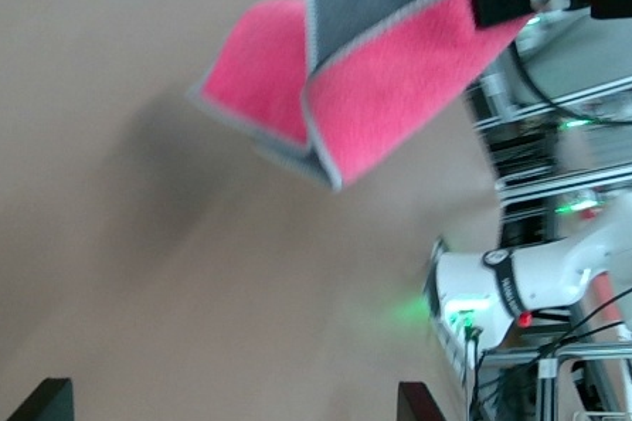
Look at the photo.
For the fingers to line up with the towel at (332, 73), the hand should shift 4 centimeters right.
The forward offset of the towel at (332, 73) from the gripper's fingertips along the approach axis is 13 centimeters.
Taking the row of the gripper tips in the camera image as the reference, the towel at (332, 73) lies above it.
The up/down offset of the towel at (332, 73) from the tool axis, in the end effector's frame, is 11 centimeters up.
